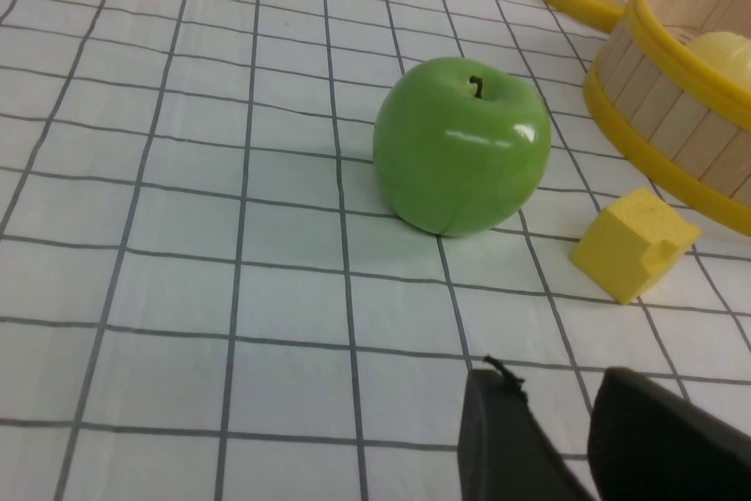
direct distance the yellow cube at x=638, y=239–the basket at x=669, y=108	12 cm
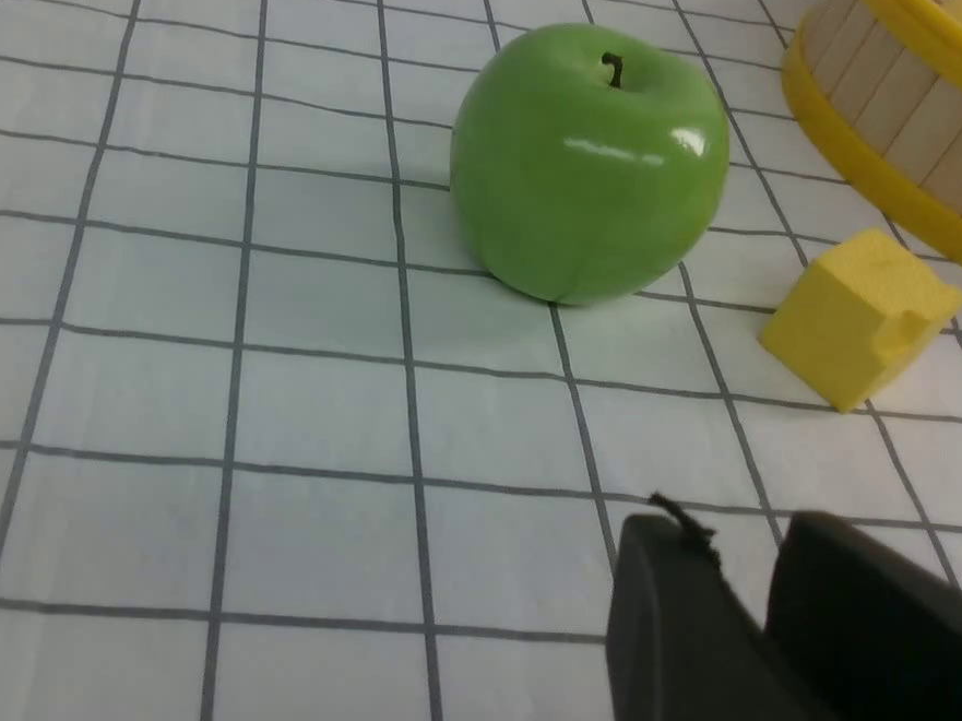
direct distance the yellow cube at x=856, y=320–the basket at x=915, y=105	12 cm
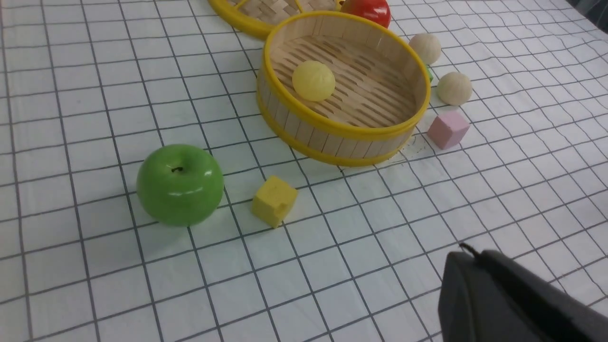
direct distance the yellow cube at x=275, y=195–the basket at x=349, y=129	11 cm
